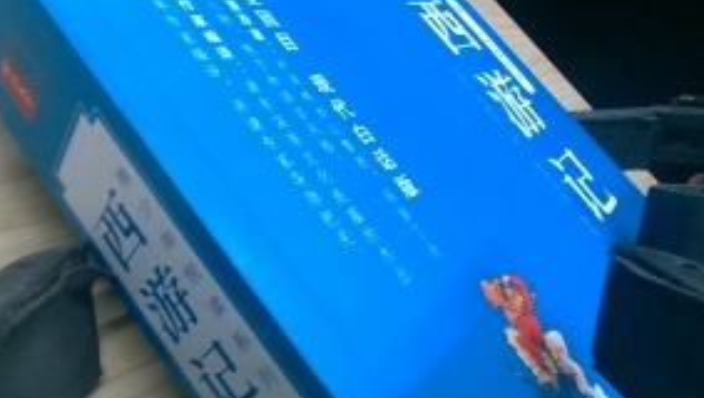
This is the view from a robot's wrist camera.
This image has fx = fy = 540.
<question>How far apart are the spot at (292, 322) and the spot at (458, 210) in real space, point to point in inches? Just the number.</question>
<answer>2.1</answer>
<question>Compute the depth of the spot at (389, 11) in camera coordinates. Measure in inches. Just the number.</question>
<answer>6.2</answer>
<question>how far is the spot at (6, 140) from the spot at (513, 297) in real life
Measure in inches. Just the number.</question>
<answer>4.3</answer>
